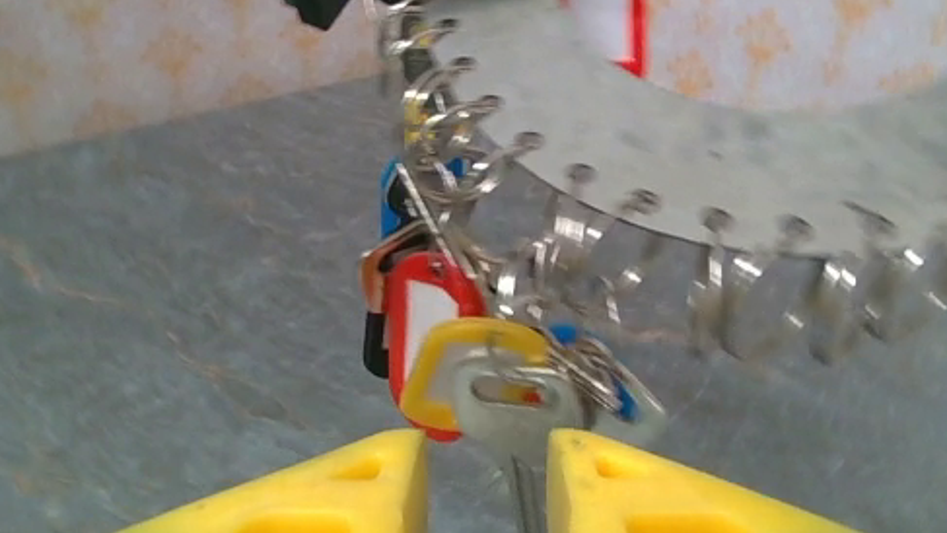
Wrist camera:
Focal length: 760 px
Which way in the image, up or down, should the robot move the silver key seen at (510, 428) to put it at the dangling yellow-tagged key seen at (454, 341)? Answer: up
Is the red-tagged key seen at (428, 292) located right or left of the gripper in the camera view? Answer: left
With respect to the picture, does the silver key seen at (510, 428) head down or up to reach the red-tagged key seen at (428, 292)? Answer: up
